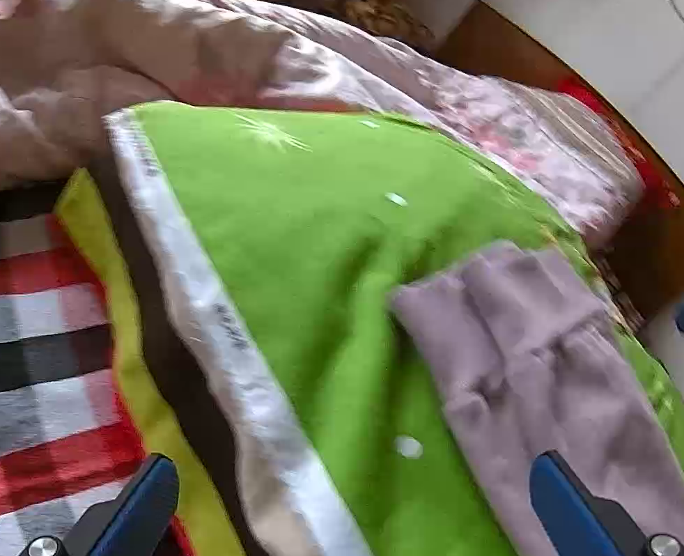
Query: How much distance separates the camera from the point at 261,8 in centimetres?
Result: ~71.7 cm
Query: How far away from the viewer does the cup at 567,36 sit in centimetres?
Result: Can't see any cup
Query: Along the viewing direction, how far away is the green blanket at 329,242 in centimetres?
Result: ~22.4 cm
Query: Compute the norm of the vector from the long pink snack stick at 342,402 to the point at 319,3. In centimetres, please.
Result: Not in frame
